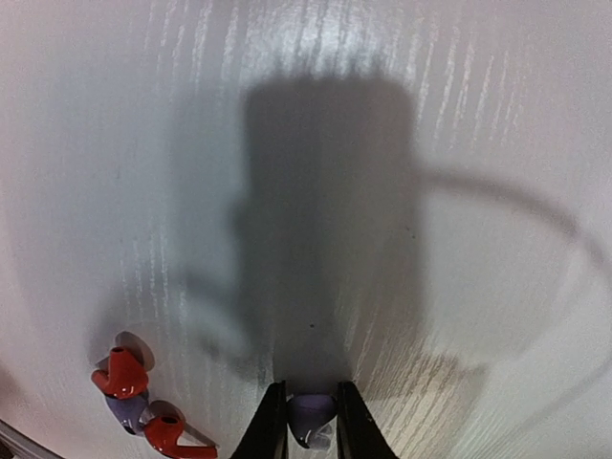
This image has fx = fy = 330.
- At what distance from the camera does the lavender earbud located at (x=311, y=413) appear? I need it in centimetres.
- Roughly 8.8 centimetres.
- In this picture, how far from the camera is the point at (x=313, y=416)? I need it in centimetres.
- 8.8 centimetres, roughly.
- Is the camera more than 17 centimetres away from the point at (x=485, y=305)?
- no
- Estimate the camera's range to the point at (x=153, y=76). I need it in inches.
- About 2.5 inches.
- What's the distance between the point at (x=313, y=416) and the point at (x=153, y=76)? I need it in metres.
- ~0.102 metres
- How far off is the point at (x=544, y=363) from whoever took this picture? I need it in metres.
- Maybe 0.089 metres.
